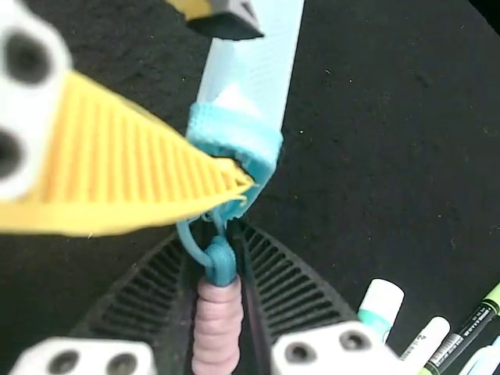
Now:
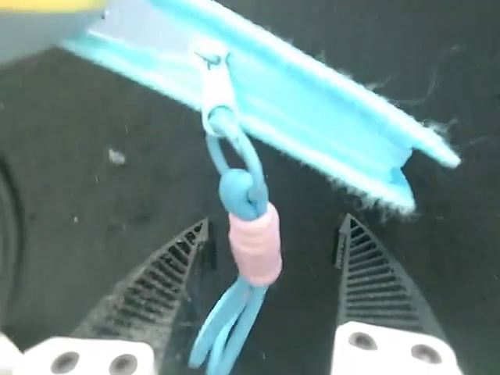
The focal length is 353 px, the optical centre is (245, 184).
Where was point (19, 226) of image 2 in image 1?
out of view
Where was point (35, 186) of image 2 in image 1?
out of view
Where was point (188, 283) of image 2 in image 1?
on the gripper
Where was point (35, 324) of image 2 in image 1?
out of view
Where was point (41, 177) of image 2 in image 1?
out of view
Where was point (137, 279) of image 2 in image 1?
on the gripper
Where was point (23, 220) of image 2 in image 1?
out of view
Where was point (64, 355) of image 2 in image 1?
on the gripper
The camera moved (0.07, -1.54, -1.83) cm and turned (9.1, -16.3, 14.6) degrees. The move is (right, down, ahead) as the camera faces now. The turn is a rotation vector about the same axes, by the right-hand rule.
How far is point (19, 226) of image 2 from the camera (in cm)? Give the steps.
Match in image 1: out of view, so can't triangulate
Depth ≈ 25.7 cm
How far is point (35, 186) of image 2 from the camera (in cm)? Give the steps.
Match in image 1: out of view, so can't triangulate
Depth ≈ 27.3 cm
